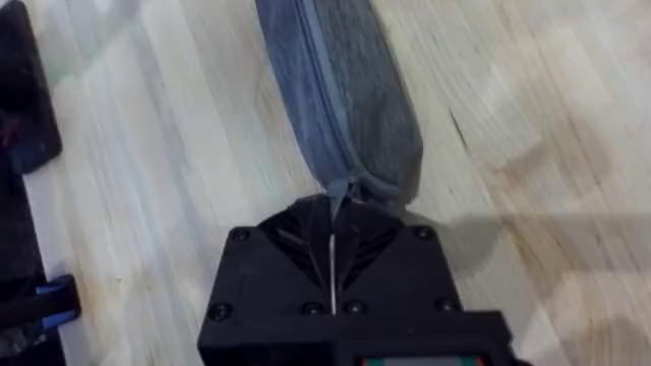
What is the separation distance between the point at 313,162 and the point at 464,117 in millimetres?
113

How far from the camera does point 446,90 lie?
0.272 meters

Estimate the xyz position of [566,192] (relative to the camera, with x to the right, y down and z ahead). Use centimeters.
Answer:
(15.4, 1.0, 24.3)

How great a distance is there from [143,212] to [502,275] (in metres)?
0.320

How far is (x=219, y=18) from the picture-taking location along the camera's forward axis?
0.343m

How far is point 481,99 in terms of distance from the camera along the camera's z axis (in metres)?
0.263

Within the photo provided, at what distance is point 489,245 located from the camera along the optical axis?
0.257m

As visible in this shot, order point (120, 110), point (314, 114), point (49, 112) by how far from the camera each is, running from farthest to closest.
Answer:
point (49, 112), point (120, 110), point (314, 114)

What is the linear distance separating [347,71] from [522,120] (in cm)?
12.9

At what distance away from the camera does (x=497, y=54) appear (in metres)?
0.261

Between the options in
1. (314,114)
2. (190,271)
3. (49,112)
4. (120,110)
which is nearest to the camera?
(314,114)

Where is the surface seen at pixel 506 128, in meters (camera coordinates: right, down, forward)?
(0.122, -0.034, 0.257)

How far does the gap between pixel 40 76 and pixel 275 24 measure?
33.0cm

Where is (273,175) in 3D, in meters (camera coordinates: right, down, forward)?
(-0.048, -0.002, 0.317)

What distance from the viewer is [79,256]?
15.31 inches

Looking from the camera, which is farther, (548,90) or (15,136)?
(15,136)

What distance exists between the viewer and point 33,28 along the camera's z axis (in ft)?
1.415

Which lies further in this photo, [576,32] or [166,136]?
[166,136]

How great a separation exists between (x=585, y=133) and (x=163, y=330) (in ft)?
1.247

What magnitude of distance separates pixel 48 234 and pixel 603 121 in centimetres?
52.1

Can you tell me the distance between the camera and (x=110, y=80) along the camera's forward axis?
38.6 centimetres

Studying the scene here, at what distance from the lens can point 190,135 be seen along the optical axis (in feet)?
1.143

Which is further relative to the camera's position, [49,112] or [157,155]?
[49,112]
